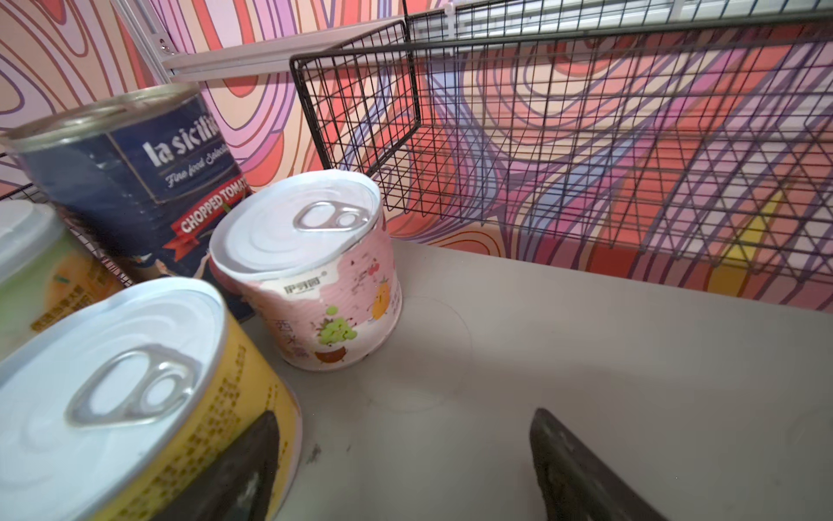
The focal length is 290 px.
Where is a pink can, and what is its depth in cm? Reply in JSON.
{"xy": [311, 271], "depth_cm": 10.6}
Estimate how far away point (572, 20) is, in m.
0.208
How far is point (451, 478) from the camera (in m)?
0.103
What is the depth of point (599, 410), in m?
0.110
